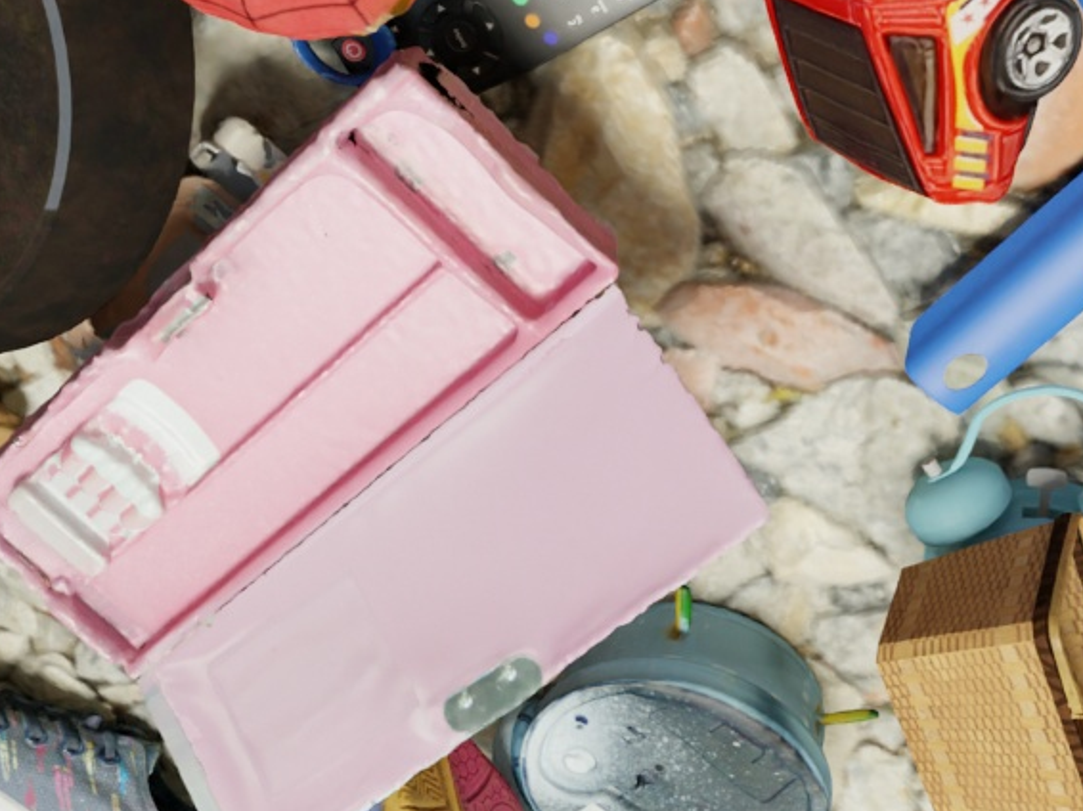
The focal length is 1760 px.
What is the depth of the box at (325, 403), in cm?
60.6
